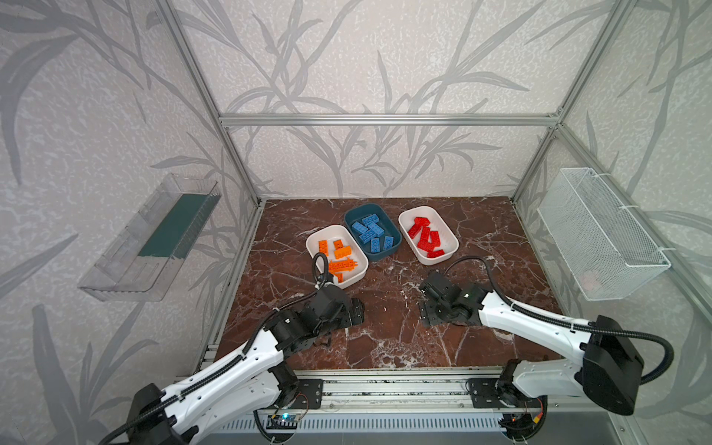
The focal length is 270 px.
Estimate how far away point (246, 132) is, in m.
1.013
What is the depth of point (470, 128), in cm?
101.8
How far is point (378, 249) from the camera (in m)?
1.038
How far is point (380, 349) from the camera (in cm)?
82.9
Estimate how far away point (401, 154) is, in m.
1.103
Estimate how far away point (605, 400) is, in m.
0.435
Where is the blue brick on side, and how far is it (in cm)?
(370, 219), 112.5 cm
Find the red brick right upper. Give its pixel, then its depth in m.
(435, 239), 1.075 m
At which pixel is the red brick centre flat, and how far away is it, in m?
(431, 252), 1.037 m
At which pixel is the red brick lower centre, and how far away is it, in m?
(424, 243), 1.058 m
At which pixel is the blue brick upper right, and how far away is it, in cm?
(359, 227), 109.8 cm
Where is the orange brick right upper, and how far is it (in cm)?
(340, 252), 102.3 cm
